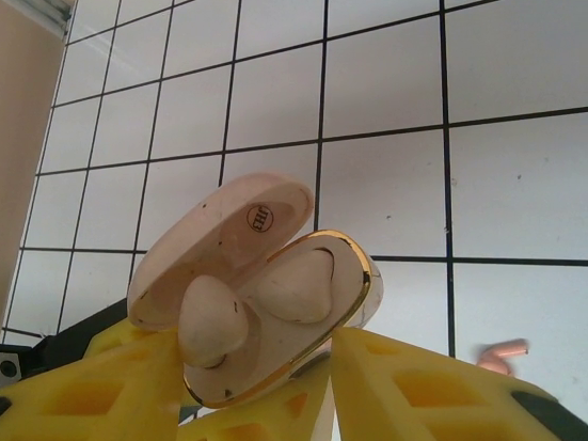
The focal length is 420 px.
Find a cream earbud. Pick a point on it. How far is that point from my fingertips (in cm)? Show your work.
Where the fingertips would meet: pixel (255, 353), depth ≈ 9.3 cm
Cream earbud: pixel (211, 324), depth ≈ 9.3 cm
Ahead = object depth - fingertip depth = 9.3 - 9.3 = 0.0 cm
Right of the fingertips ≈ -1.0 cm
Down from the fingertips ≈ -0.6 cm
Straight-line distance = sqrt(ahead^2 + right^2 + down^2) = sqrt(0.0^2 + (-1.0)^2 + (-0.6)^2) = 1.2 cm
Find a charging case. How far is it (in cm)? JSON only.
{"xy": [231, 236], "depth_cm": 10.7}
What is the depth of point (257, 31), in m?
0.434
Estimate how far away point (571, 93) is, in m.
0.279
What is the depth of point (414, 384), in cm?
6.9
